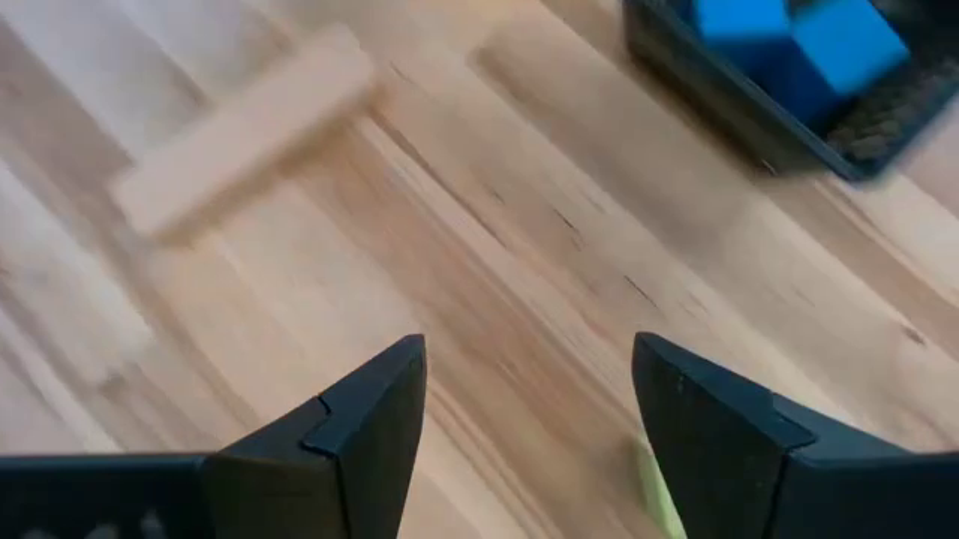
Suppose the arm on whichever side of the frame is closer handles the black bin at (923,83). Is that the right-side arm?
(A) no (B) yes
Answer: B
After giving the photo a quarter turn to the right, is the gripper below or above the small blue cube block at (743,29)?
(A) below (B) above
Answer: B
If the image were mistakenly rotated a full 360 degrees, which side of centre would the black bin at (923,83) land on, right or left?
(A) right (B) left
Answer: A
